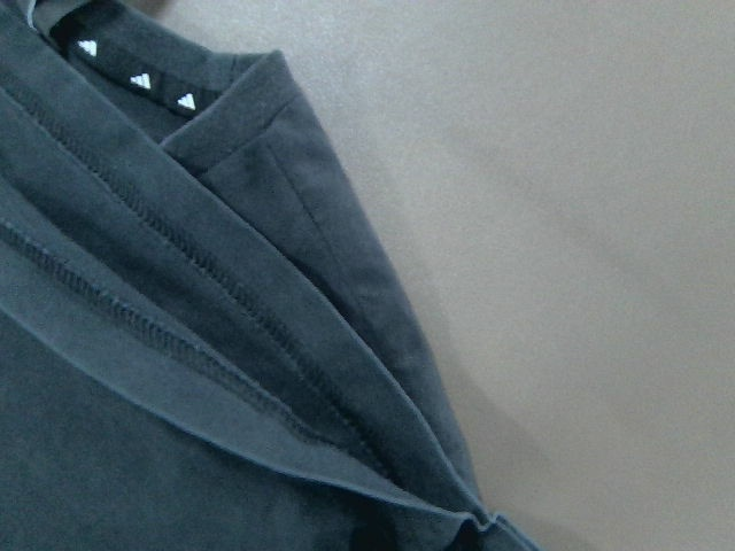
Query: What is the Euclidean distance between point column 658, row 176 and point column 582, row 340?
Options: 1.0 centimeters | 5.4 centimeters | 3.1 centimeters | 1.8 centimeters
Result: 5.4 centimeters
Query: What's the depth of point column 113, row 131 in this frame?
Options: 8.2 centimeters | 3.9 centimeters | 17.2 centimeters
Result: 17.2 centimeters
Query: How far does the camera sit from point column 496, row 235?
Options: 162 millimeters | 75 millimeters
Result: 162 millimeters
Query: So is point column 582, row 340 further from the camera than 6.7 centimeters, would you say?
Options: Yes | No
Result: Yes
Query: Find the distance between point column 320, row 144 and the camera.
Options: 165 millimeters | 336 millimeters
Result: 165 millimeters
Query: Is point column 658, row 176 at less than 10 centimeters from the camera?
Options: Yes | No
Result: No
